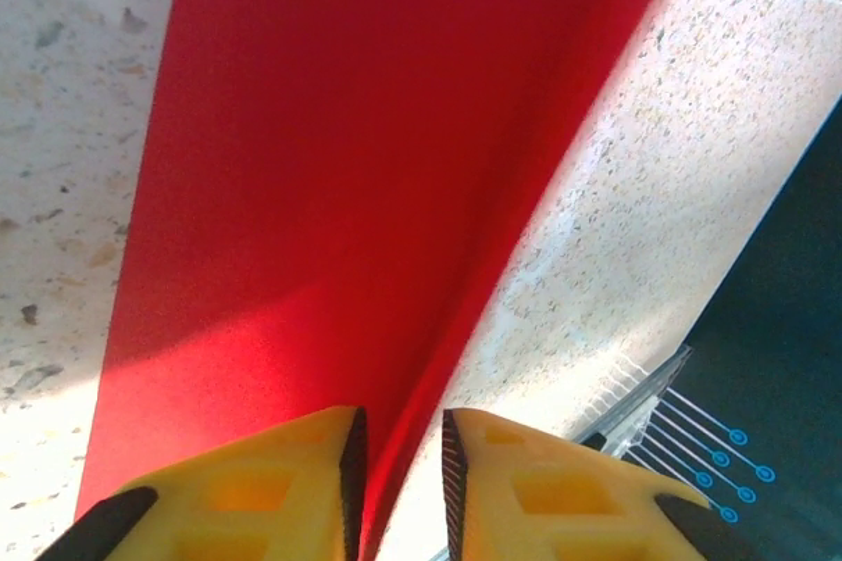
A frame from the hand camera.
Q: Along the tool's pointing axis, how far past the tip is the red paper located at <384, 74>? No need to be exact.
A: ~3 centimetres
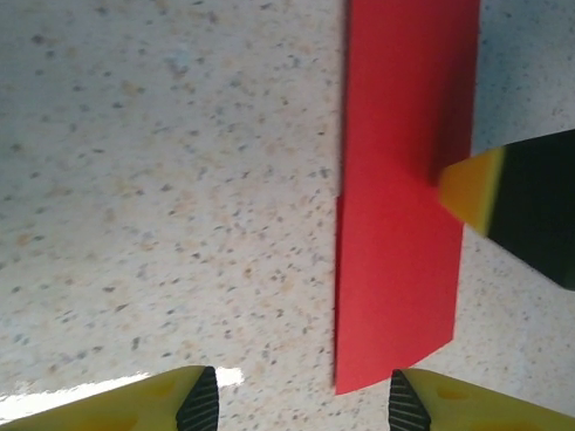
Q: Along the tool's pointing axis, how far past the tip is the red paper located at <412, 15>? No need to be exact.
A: ~16 centimetres
